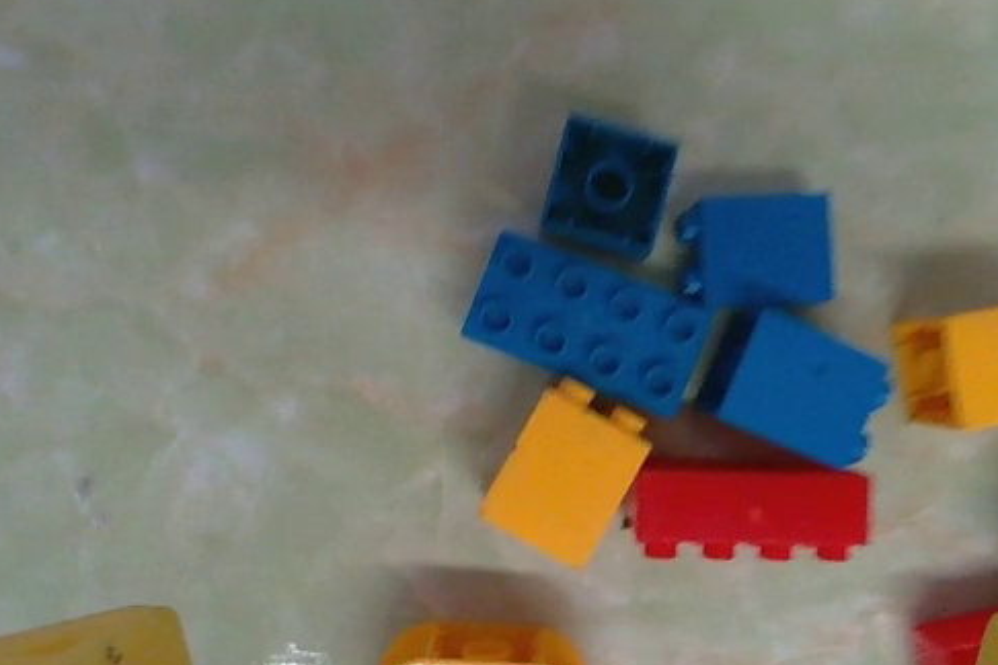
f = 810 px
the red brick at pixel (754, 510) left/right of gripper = right
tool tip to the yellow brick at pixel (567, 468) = 117 mm
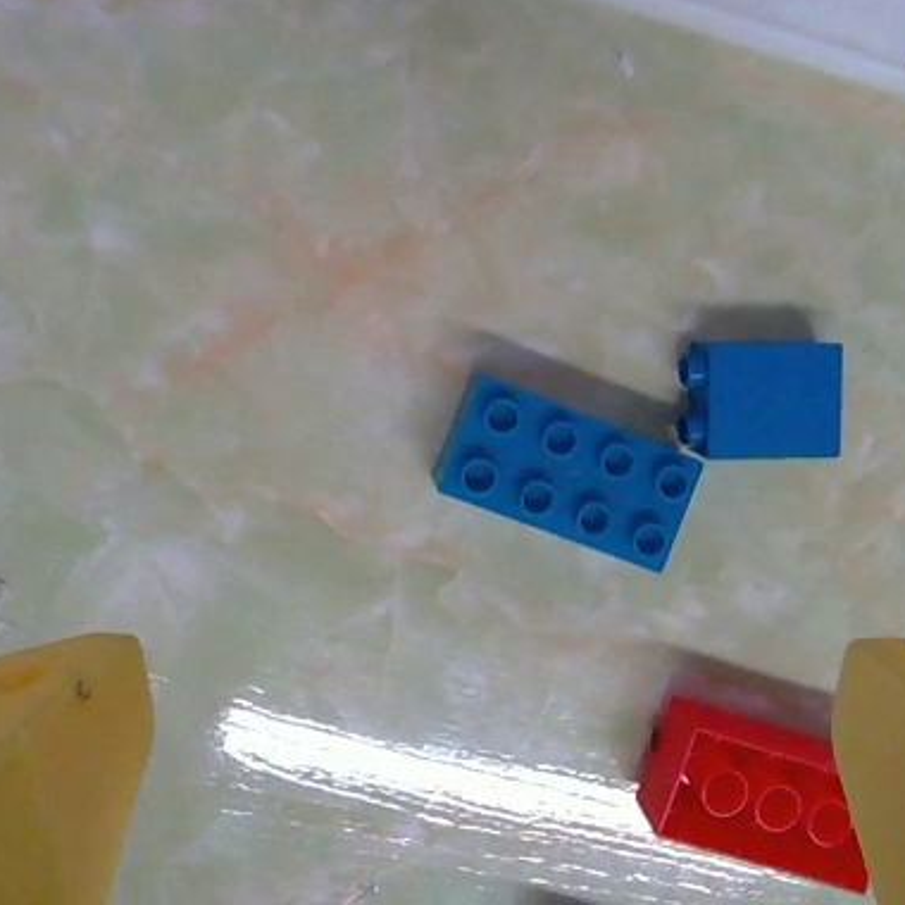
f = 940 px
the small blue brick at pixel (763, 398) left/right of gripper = right
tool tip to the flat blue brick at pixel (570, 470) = 148 mm
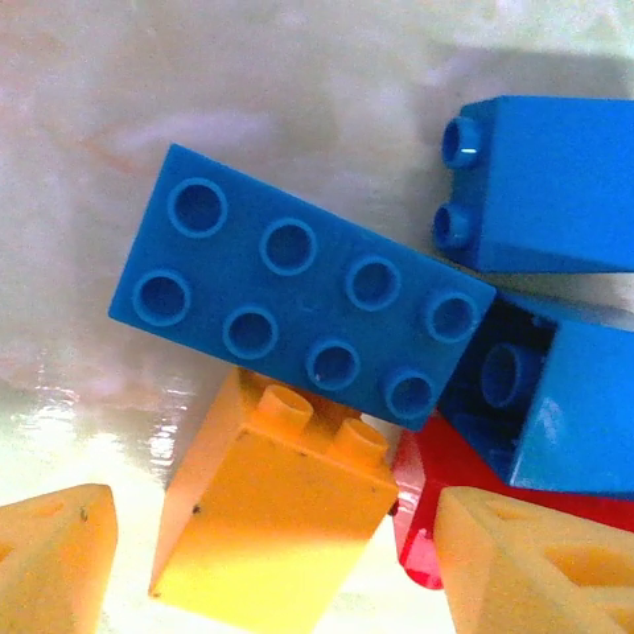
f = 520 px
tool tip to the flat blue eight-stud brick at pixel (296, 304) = 32 mm
